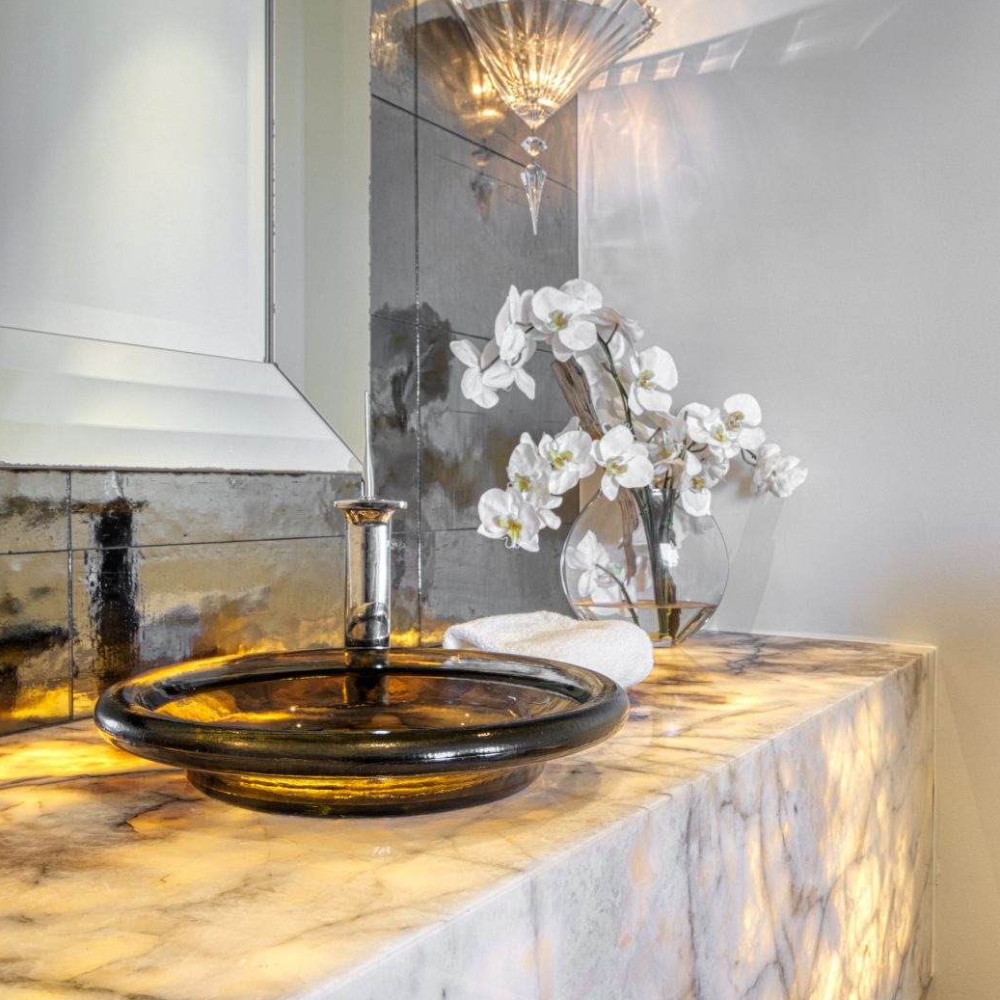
The breadth of the clear glass vase near x=642, y=566 is about 18 centimeters.
The length of the sink rim near x=350, y=740 is about 37 centimeters.
Between the sink rim near x=350, y=740 and the clear glass vase near x=642, y=566, the one more in the foreground is the sink rim.
Seen from the camera, the white orchid arrangement near x=609, y=425 lies at a depth of 181 centimeters.
